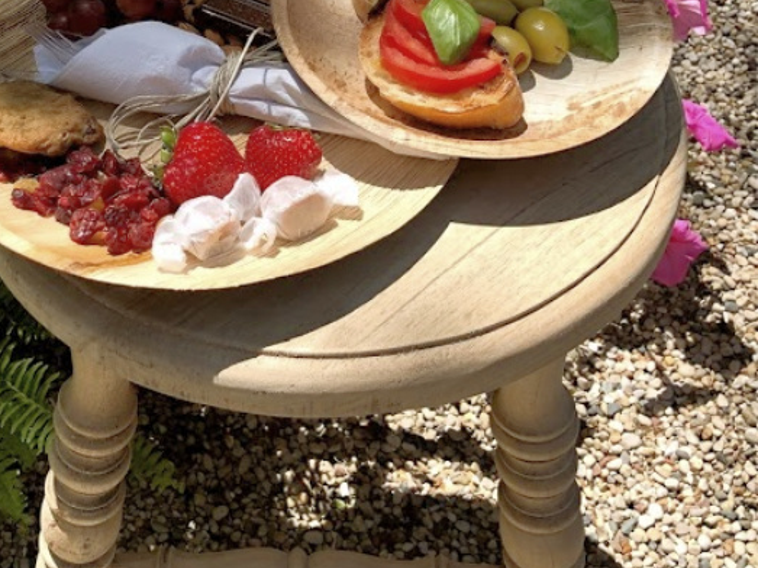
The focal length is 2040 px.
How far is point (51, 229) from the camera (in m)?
0.832
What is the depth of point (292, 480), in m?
1.134
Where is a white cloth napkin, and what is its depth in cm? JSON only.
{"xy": [181, 76], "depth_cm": 90.6}
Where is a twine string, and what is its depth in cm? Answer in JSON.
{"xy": [184, 106], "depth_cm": 90.8}
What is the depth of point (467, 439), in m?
1.163
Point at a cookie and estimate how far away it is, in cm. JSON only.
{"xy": [26, 118], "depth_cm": 87.0}
